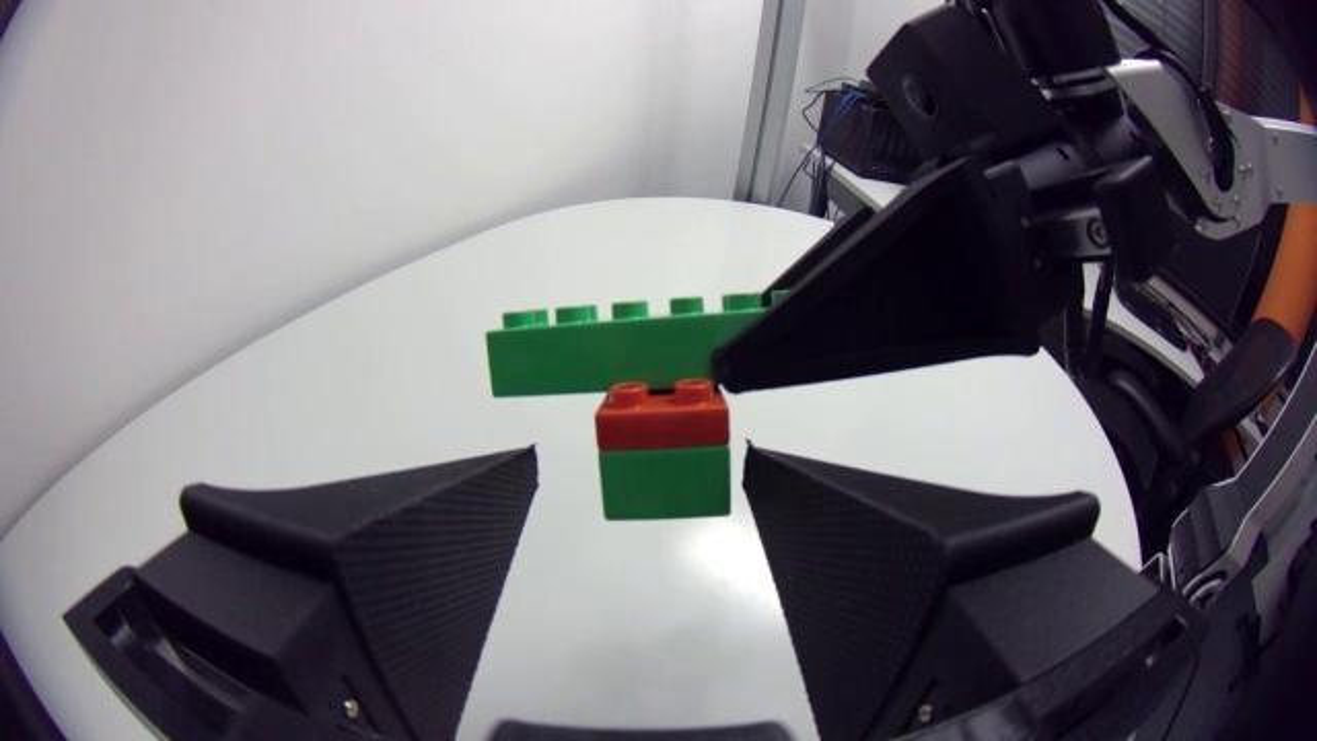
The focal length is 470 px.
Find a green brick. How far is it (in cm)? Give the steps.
Position in the image: (669, 482)
Edges: (602, 485), (729, 481)
Size in the image = √((729 - 602)² + (485 - 481)²) = 127 px
Actual size ≈ 3.0 cm
Depth = focal length · actual size / size in the image = 470 · 3.0 / 127 = 11.1 cm
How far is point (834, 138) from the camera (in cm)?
111.0
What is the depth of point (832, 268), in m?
0.098
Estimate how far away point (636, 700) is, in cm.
21.1
